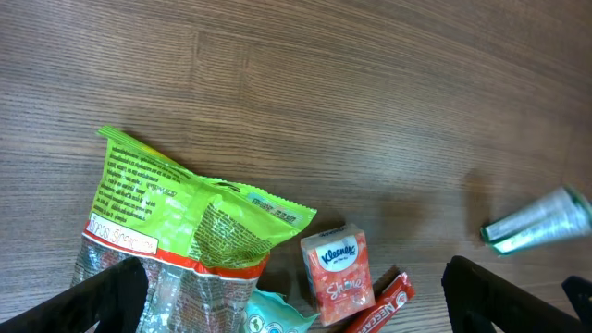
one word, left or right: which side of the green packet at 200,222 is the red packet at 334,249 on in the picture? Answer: right
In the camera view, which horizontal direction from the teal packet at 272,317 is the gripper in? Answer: right
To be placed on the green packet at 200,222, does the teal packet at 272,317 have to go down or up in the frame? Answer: up
